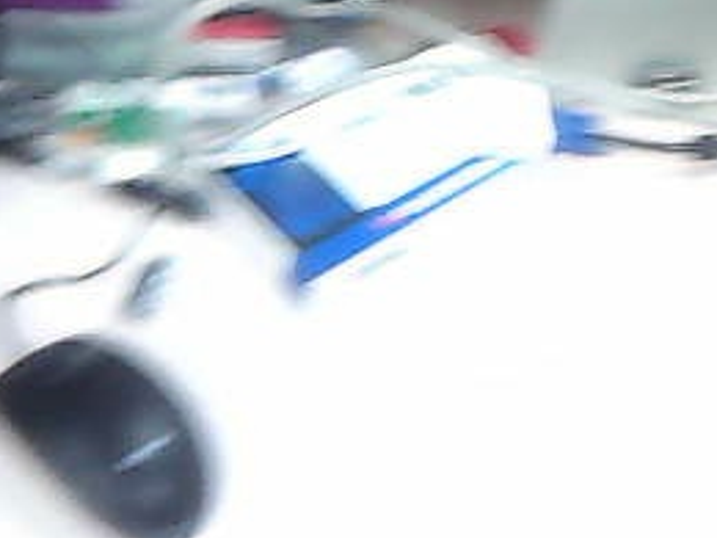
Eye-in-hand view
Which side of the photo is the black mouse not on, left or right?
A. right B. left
A
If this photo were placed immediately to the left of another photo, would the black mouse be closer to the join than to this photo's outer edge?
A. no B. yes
A
